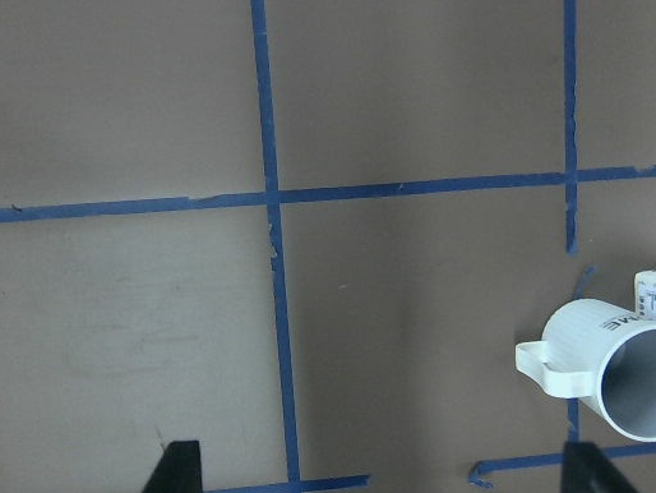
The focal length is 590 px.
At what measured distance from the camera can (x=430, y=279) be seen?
18.88 inches

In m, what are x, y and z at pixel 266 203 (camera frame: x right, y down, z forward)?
(-0.048, -0.033, 0.460)

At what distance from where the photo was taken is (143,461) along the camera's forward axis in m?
0.480

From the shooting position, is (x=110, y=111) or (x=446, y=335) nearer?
(x=110, y=111)

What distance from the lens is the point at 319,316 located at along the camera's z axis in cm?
47.6

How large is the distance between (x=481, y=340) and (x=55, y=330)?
1.116 feet

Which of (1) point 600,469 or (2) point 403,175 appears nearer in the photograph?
(1) point 600,469

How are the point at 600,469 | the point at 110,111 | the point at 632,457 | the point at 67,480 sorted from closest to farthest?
the point at 600,469, the point at 110,111, the point at 67,480, the point at 632,457

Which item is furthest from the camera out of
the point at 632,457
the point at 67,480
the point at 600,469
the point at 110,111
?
the point at 632,457

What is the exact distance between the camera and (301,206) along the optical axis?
46.3cm

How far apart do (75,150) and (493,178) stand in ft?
1.058

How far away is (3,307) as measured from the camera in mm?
454

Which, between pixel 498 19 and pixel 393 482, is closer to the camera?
pixel 498 19

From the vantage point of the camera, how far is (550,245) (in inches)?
19.07

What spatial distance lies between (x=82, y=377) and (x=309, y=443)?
0.620ft

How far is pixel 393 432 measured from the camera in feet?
1.622

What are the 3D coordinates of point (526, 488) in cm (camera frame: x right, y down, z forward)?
(17.2, 20.9, 51.1)

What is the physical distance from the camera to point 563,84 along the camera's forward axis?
46.8 centimetres

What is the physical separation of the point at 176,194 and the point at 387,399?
23.7 cm

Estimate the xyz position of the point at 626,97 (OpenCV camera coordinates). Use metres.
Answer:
(0.239, -0.120, 0.473)

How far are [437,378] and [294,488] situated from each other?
0.150 metres

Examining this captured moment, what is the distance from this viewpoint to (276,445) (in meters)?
0.487

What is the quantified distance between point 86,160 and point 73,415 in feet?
0.660
